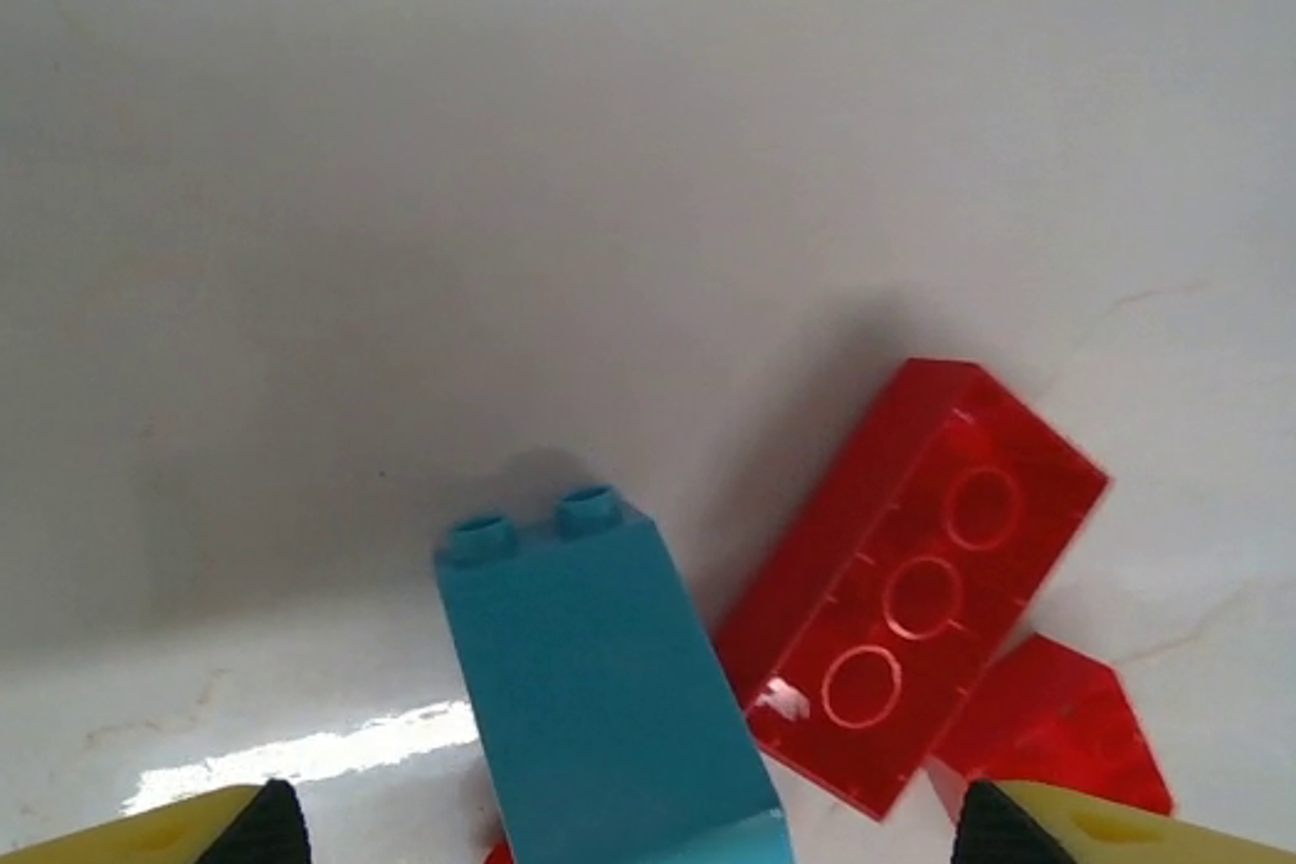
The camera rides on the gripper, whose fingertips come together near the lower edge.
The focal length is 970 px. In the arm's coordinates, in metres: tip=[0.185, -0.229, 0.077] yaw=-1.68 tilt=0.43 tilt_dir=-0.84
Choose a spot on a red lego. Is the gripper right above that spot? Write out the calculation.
Red lego: pixel (949, 502)
Going straight down, the gripper lands at: (573, 741)
Error right in the picture ≈ 0.062 m
Error up in the picture ≈ 0.023 m
Picture right, in the arm's axes = (cos(yaw), sin(yaw)) = (cos(-1.68), sin(-1.68)) = (-0.109, -0.994)
Picture up, in the arm's axes = (-sin(yaw), cos(yaw)) = (0.994, -0.109)
Move = error right × picture right + error up × picture up = 0.062 × (-0.109, -0.994) + 0.023 × (0.994, -0.109) = (0.016, -0.064) m
Target = tip + move = (0.185, -0.229) + (0.016, -0.064) = (0.201, -0.293) m
Distance to move = √(0.016² + (-0.064)²) = 0.066 m
Lined up (within 0.02 m)? 0.066 ≥ 0.02, so no
